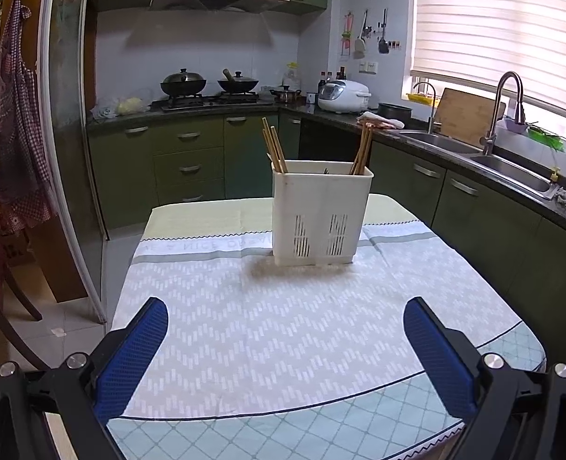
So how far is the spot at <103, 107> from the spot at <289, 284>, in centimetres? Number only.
180.8
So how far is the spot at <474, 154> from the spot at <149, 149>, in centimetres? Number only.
175.8
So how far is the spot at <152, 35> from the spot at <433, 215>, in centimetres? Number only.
217.1
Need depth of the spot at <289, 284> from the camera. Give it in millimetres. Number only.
419
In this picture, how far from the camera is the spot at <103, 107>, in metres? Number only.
1.477
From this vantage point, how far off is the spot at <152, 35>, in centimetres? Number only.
161.1
